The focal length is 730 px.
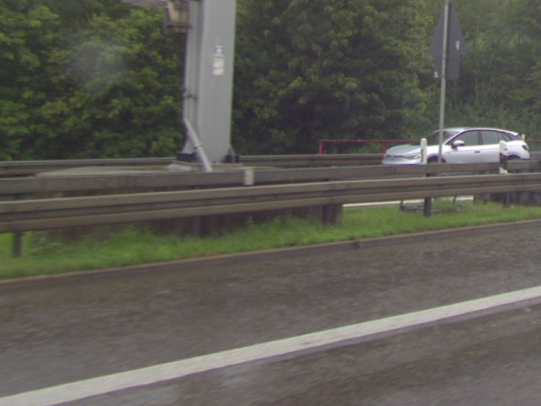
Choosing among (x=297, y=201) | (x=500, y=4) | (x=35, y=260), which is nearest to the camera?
(x=35, y=260)

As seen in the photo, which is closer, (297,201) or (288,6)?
(297,201)

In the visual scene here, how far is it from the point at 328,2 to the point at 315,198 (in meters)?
16.1

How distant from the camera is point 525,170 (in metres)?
12.2

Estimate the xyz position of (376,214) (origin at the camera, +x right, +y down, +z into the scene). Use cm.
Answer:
(182, 19, 1240)

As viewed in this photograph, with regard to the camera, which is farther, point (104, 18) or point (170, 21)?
point (104, 18)

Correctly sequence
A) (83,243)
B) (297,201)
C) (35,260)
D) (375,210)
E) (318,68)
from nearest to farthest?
(35,260) < (83,243) < (297,201) < (375,210) < (318,68)

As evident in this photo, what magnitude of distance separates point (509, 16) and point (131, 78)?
36093 mm

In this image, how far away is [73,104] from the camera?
944 inches

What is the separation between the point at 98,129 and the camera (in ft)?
78.6

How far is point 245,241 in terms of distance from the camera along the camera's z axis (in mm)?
9003

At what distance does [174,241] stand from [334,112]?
58.2 feet

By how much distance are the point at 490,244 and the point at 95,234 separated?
16.0 ft

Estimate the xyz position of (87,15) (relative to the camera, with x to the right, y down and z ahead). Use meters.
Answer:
(-6.80, -6.82, 28.58)

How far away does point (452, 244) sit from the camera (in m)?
9.50

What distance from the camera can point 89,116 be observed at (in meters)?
23.8

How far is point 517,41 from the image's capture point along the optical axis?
162 feet

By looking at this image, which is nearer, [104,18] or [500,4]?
[104,18]

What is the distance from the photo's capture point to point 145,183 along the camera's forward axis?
29.3ft

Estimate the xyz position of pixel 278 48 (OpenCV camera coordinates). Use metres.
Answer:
(0.28, -5.09, 25.04)

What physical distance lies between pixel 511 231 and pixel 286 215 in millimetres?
3441

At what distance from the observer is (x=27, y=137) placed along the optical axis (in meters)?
24.9

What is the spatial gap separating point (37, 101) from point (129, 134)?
3.24 m
